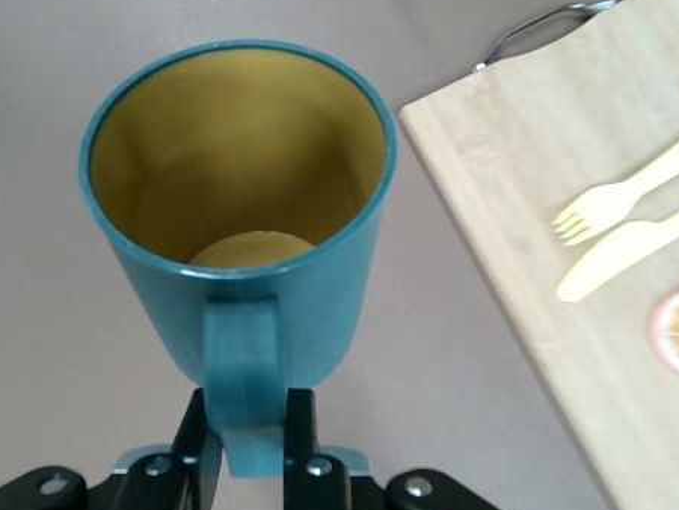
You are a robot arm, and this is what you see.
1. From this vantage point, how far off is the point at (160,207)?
18.6 cm
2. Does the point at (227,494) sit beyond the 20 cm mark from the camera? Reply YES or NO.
YES
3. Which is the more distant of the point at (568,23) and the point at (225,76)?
the point at (568,23)
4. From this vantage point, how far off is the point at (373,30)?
42.6 cm
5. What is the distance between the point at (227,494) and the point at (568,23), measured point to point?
40.7 cm
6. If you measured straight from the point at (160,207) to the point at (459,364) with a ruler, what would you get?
27.0 cm
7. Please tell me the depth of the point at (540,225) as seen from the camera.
39.8 cm
